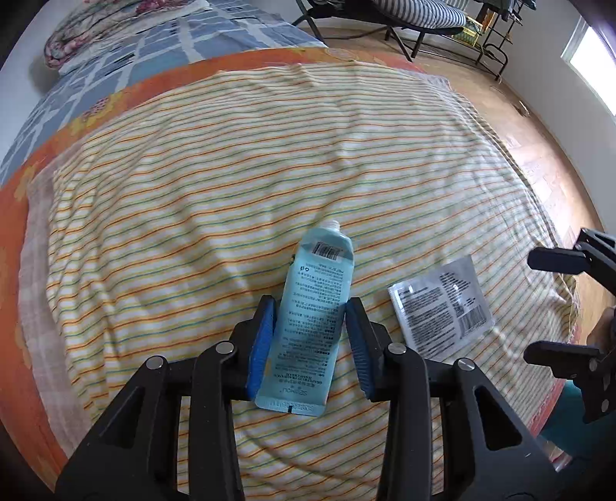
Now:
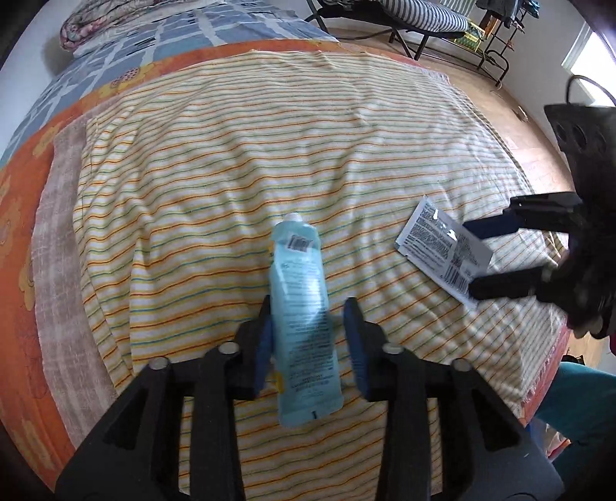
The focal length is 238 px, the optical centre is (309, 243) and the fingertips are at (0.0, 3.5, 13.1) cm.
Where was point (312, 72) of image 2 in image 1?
[288, 94]
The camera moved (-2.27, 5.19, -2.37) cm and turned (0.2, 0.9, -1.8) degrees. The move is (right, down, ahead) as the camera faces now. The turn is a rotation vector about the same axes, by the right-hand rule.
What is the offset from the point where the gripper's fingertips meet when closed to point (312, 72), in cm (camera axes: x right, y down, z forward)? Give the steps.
Match in image 1: (288, 94)
Lens distortion: too large to triangulate
Depth by eye ≈ 22.2 cm
Right of the camera ≈ 0.3 cm
Down from the camera ≈ -19.6 cm
Offset = (right, down, depth) - fingertips = (0.3, -19.6, 22.2) - (0.0, 3.5, 13.1) = (0.3, -23.1, 9.1) cm
Is that point where the fingertips would close? no
